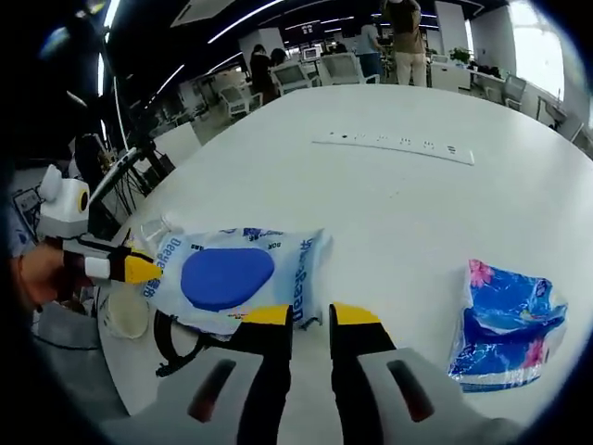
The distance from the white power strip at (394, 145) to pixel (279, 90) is 2.810 m.
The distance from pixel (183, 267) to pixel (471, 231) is 0.317 m.
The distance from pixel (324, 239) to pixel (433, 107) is 0.510 m.
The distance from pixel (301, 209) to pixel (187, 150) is 2.006 m.
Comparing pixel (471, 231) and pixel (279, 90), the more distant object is pixel (279, 90).
